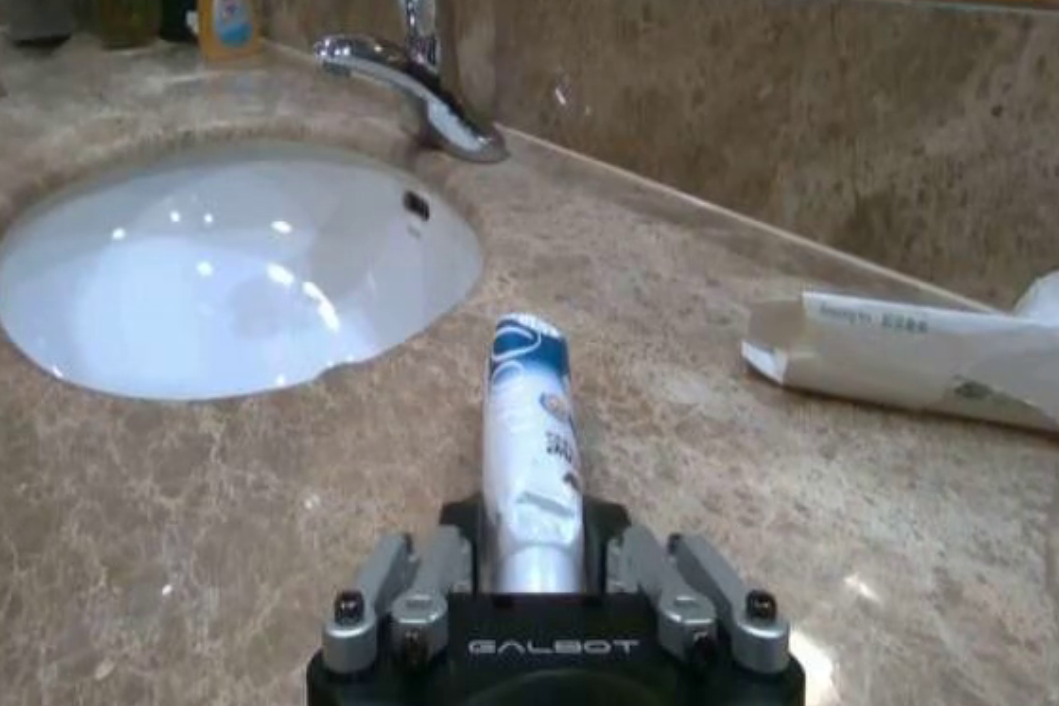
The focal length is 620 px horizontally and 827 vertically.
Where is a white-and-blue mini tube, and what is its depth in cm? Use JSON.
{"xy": [528, 436], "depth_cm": 21.9}
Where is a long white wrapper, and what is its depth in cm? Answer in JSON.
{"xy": [921, 354], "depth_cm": 26.5}
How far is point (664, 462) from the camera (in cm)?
26.0
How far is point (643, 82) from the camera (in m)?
0.482
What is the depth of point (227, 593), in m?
0.216
